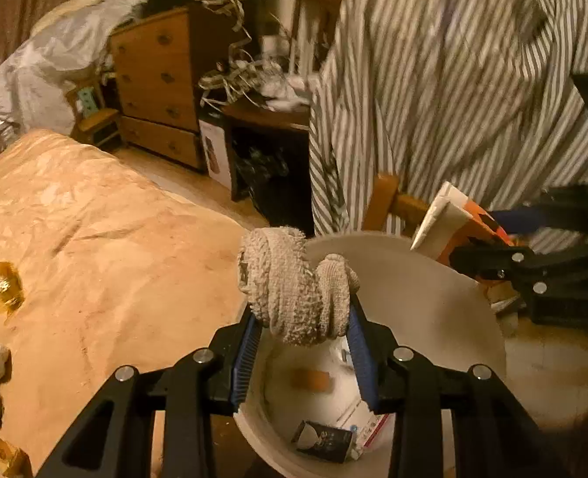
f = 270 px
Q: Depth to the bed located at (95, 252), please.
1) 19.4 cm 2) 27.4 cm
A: 2
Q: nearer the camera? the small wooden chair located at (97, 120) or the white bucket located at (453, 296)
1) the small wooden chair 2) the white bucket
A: 2
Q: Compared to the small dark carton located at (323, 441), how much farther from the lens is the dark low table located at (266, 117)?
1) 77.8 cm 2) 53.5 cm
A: 2
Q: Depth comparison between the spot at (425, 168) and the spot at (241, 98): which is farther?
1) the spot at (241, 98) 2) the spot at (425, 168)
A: 1
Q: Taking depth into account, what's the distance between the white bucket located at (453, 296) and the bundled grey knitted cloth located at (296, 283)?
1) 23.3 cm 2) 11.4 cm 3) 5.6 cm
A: 1
